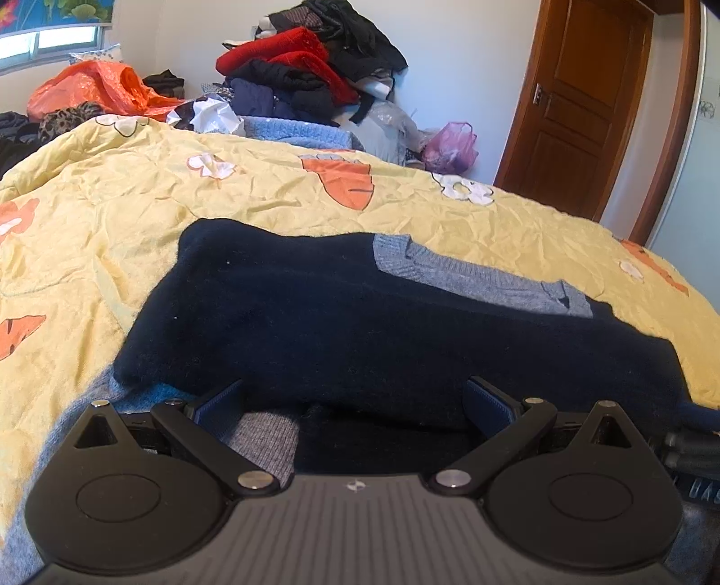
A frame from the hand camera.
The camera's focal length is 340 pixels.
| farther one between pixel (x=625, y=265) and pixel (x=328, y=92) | Pixel (x=328, y=92). |
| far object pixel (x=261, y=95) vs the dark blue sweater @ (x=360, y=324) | Pixel (x=261, y=95). |
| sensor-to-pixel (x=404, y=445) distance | 12.3 cm. |
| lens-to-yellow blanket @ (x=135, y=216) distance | 24.4 cm. |
